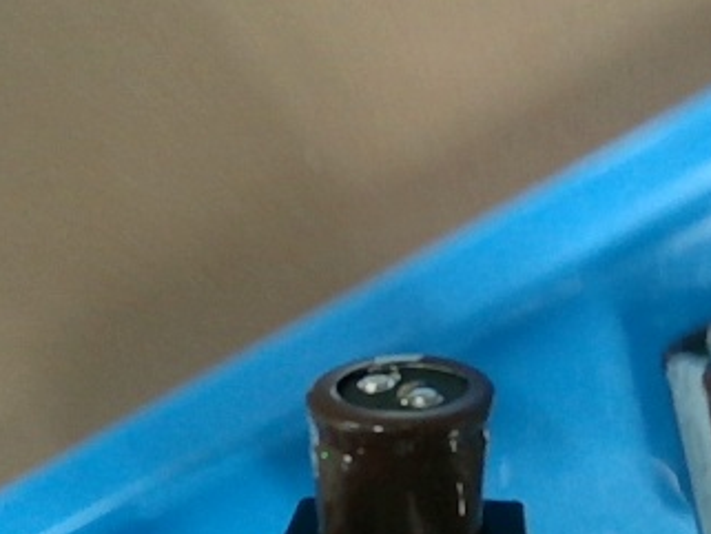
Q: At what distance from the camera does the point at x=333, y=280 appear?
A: Around 184 millimeters
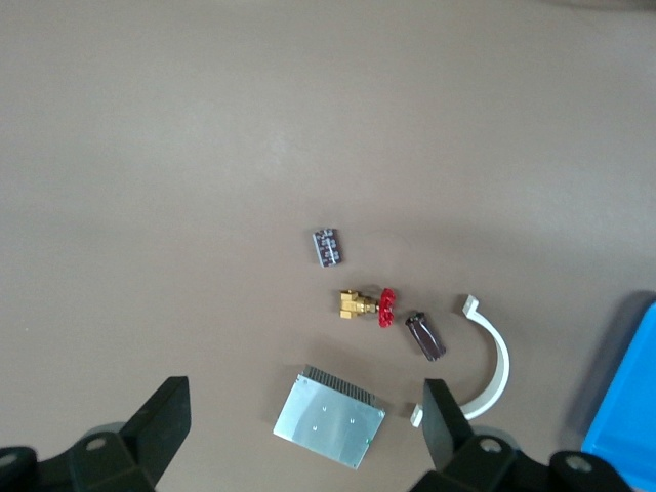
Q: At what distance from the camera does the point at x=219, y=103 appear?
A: Around 528 millimeters
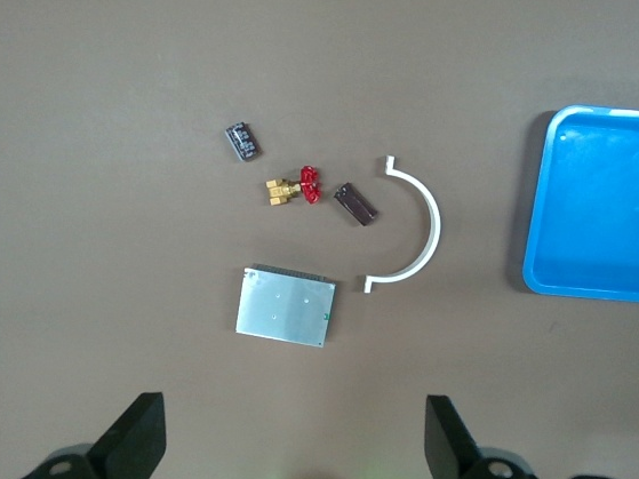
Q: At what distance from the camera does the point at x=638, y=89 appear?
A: Around 615 millimeters
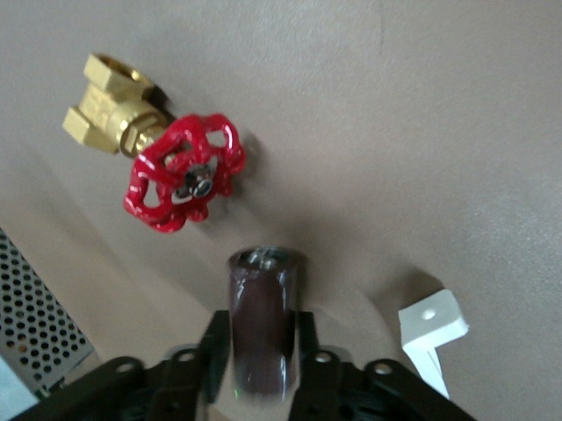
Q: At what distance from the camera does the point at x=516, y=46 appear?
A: Around 121 millimeters
